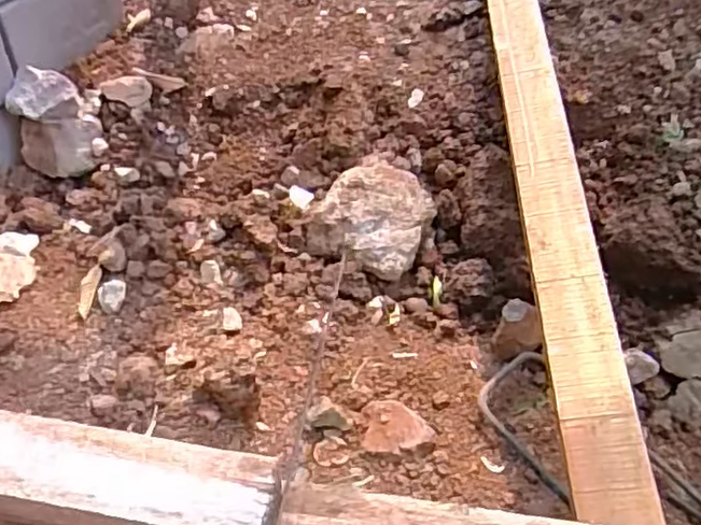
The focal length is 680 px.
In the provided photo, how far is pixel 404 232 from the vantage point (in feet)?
2.315

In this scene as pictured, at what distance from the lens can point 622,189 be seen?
29.71 inches

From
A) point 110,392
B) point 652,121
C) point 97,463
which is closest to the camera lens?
point 97,463

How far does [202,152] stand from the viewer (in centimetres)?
80.9

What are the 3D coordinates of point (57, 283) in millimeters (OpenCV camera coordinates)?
(-299, 21, 684)

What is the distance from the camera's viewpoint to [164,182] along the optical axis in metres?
0.774

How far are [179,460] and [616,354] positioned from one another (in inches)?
13.33

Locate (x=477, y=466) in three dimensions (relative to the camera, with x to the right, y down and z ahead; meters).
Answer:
(0.108, 0.174, 0.580)

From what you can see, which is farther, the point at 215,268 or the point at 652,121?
the point at 652,121

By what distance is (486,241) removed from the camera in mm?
722

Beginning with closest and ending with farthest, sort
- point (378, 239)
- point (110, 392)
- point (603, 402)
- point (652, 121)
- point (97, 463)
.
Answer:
1. point (97, 463)
2. point (603, 402)
3. point (110, 392)
4. point (378, 239)
5. point (652, 121)

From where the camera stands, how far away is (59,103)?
0.761 m

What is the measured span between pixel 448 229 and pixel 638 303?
0.716 feet

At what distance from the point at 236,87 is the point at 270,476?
1.871ft

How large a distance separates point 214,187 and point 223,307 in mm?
177

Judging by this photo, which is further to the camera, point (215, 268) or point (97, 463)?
point (215, 268)

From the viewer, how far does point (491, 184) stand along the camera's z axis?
2.408 feet

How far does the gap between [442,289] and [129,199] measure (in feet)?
1.146

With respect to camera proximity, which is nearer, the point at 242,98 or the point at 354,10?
the point at 242,98

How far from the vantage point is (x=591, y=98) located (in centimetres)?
80.3

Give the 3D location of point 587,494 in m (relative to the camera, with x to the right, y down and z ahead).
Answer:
(0.164, 0.161, 0.473)

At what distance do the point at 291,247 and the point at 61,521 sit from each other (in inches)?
14.94

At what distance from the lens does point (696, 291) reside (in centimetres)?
71.4
